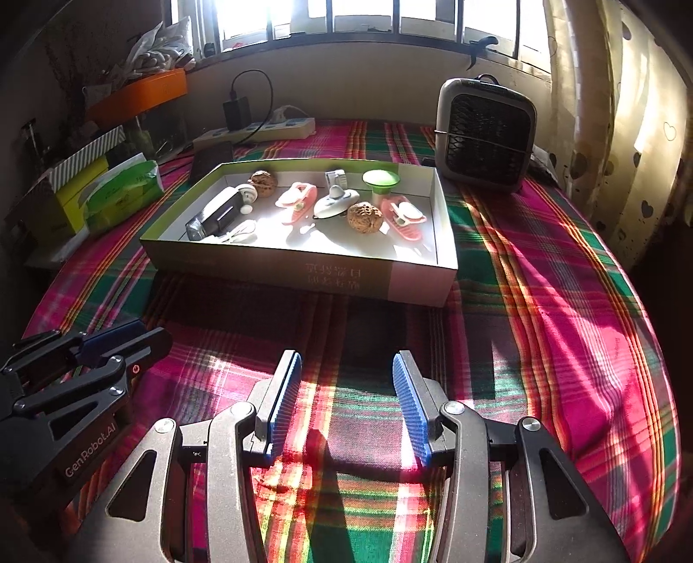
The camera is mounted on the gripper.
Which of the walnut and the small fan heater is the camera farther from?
the small fan heater
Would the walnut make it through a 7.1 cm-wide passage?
yes
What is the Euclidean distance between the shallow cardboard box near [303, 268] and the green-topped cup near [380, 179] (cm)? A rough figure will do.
12 cm
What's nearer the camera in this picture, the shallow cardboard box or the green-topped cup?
the shallow cardboard box
